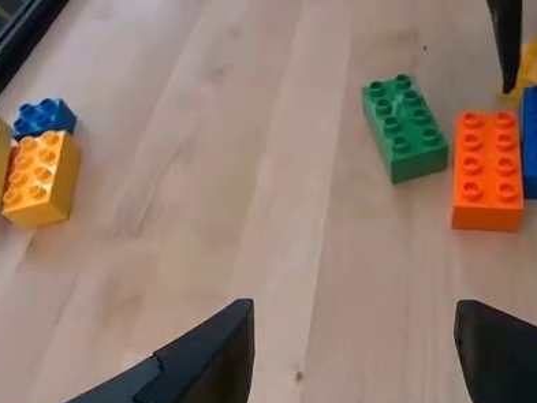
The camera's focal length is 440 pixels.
### Would taping a card over the right half of the image leave the small orange block at column 488, row 170 mostly uncovered?
no

### To close the horizontal gap between the small yellow block at column 44, row 159 and the gripper by moving only the small yellow block at column 44, row 159, should it be shifted left or right?
right

### From the camera's view, which way should the small yellow block at column 44, row 159 be slid if it is meant to get closer to the small orange block at column 488, row 170 sideways: right or left?
right

### To move the small green studded brick at column 411, row 142 to the centre of the picture, should it be slid right or left?
left

